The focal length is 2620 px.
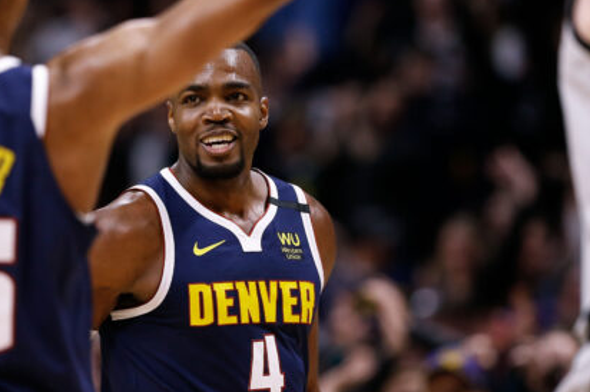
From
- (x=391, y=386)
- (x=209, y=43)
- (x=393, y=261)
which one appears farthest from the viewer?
(x=393, y=261)

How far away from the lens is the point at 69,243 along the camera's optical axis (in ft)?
20.8

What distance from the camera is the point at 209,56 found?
6344 mm

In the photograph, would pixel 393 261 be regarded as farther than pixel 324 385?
Yes

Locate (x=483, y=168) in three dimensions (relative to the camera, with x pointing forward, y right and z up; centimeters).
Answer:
(2288, 164, 24)

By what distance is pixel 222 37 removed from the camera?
20.6 feet

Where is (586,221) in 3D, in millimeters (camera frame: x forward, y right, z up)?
(6182, 686, -59)

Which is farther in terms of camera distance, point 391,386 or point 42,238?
point 391,386

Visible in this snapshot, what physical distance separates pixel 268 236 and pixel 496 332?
25.8ft

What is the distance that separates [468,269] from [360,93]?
482 centimetres

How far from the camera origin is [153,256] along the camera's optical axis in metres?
9.79

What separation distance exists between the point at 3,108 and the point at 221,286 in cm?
365

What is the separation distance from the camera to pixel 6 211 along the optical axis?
619 cm

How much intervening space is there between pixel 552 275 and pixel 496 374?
345 centimetres

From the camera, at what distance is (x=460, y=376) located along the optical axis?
573 inches

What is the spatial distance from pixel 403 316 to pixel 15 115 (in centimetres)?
1038

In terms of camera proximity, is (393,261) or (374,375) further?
(393,261)

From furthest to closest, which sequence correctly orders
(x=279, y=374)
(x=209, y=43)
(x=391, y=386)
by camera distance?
(x=391, y=386) → (x=279, y=374) → (x=209, y=43)

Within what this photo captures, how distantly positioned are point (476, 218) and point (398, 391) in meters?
6.63

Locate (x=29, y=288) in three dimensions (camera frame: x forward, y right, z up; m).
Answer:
(6.25, -0.63, -0.22)

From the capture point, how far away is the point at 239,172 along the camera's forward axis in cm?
1047

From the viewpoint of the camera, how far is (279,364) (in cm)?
988

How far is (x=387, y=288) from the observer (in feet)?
54.1
